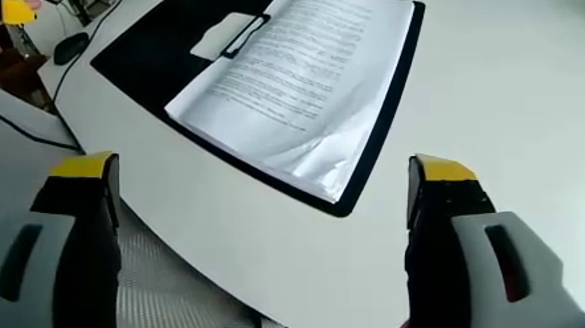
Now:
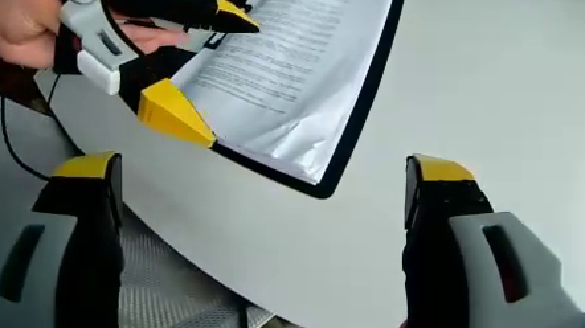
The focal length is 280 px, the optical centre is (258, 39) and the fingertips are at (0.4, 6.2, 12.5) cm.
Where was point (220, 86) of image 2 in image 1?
[239, 99]
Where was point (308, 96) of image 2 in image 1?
[329, 114]
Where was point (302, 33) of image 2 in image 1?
[323, 49]
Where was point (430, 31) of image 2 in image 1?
[448, 52]
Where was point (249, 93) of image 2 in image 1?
[269, 107]
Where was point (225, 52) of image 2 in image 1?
[244, 63]
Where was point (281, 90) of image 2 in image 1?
[302, 107]
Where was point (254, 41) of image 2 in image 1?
[274, 54]
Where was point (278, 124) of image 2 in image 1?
[300, 142]
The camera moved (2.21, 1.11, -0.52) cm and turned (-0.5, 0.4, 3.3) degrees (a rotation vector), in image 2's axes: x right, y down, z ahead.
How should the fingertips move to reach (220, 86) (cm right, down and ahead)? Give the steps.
In image 1: (239, 99)
Lens distortion: small
Corrected for the turn = (239, 99) rotated by (0.5, -0.4, -3.3) degrees = (240, 98)
Shift in x = 240 − 220 = 20 px
Pixels from centre = 240 − 258 = -18 px
Depth = (focal length × move right − pixels from centre × move ahead) ÷ shift = (280 × 2.21 − (-18) × (-0.52)) ÷ 20 = (618.8 − 9.36) ÷ 20 = 609.44 ÷ 20 = 30.5 cm
Right of the camera = (x − centre x) × depth ÷ focal length = (220 − 258) × 30.5 ÷ 280 = -4.1 cm
Down from the camera = (y − centre y) × depth ÷ focal length = (86 − 39) × 30.5 ÷ 280 = 5.1 cm
From the fingertips = (right, down, depth) − fingertips = (-4.1, 5.1, 30.5) − (0.4, 6.2, 12.5) = (-4.5, -1.1, 18.0) cm
Between the fingers? no
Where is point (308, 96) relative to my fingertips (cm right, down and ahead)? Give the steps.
In image 1: (329, 114)
Lens distortion: too large to triangulate
Depth by eye ≈ 25.9 cm
Right of the camera = (x − centre x) × depth ÷ focal length = (308 − 258) × 25.9 ÷ 280 = 4.6 cm
Down from the camera = (y − centre y) × depth ÷ focal length = (96 − 39) × 25.9 ÷ 280 = 5.3 cm
From the fingertips = (right, down, depth) − fingertips = (4.6, 5.3, 25.9) − (0.4, 6.2, 12.5) = (4.2, -0.9, 13.4) cm
Between the fingers? no
